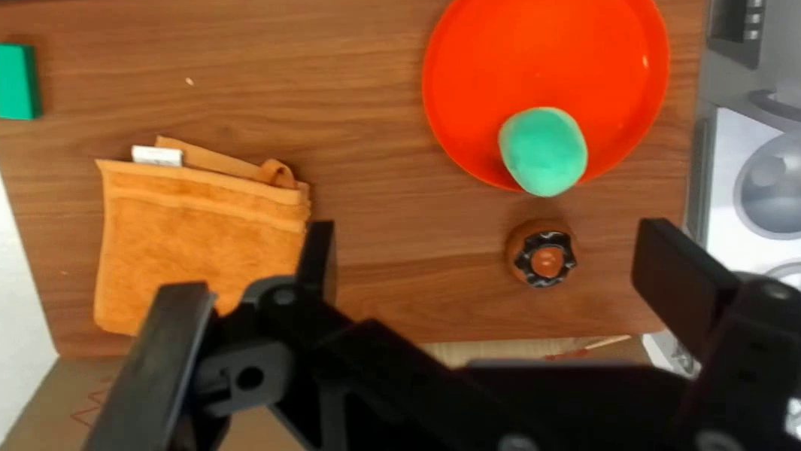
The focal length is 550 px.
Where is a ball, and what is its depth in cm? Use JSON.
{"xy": [542, 150], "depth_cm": 40.2}
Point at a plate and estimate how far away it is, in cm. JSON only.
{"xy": [547, 30], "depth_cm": 43.0}
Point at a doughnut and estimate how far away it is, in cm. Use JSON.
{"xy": [533, 257], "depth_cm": 47.7}
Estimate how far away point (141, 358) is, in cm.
9.7
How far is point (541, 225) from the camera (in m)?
0.477
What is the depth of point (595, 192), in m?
0.477
